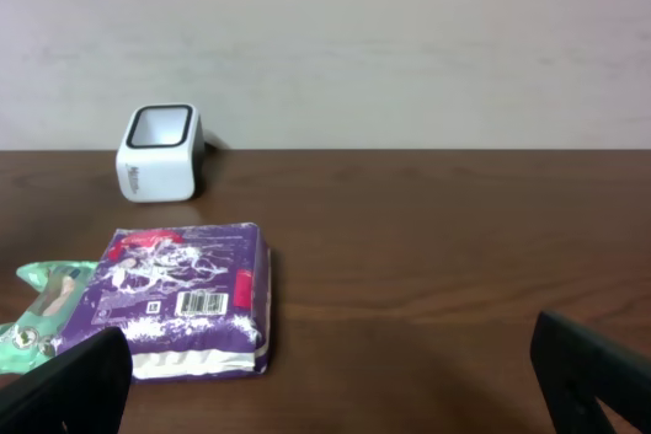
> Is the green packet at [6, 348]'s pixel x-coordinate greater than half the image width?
no
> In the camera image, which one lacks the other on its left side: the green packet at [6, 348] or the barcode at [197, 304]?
the green packet
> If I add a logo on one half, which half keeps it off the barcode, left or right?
right
